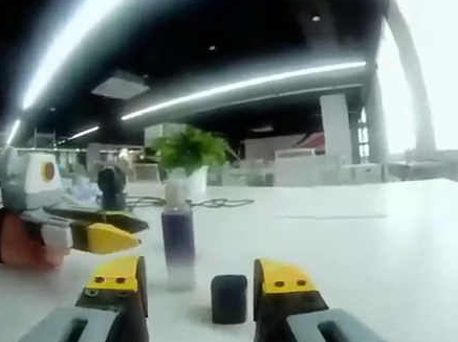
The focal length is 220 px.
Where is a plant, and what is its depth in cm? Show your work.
Position in the image: (190, 150)
Edges: (186, 129), (200, 167)
Span in the image = √((200 − 186)² + (167 − 129)²) = 40 px
Physical span ≈ 17.4 cm
Distance from the camera = focal length × physical span / span in the image = 220 × 17.4 / 40 = 95.7 cm
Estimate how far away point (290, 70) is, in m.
3.59
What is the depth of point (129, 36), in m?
2.63
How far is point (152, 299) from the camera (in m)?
0.18
